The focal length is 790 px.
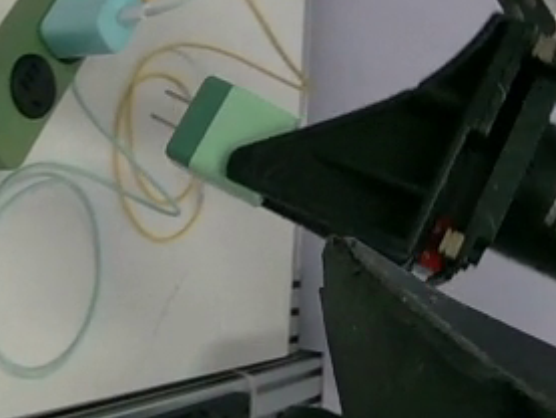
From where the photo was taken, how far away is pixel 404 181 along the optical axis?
309 millimetres

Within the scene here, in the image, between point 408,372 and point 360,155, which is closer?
point 408,372

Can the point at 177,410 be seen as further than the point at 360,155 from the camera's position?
Yes

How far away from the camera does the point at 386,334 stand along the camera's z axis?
0.116 metres

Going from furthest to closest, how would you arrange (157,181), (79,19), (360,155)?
(157,181) → (79,19) → (360,155)

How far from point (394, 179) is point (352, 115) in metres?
0.032

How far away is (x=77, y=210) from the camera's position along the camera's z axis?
0.508 metres

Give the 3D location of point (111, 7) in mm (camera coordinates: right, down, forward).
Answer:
(-90, -110, 416)

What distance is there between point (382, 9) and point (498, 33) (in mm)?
594

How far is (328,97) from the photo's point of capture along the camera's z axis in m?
0.907

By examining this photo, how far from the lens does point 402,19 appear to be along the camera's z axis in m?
0.873

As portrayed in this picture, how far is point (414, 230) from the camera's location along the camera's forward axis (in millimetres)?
298

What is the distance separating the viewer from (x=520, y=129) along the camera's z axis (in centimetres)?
30.2

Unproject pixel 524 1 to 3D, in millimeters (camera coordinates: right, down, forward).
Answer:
(103, -89, 350)

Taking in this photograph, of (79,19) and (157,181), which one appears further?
(157,181)

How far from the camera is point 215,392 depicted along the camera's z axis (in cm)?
67.5

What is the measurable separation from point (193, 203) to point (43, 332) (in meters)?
0.199

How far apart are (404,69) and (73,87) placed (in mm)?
465

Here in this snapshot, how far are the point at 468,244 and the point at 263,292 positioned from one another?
0.490 meters

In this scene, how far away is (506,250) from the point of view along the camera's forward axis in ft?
1.063

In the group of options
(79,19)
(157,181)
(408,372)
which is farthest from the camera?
(157,181)

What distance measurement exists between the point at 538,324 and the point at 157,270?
1.319 feet

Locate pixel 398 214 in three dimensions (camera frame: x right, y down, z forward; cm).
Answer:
(4.5, 0.1, 31.3)
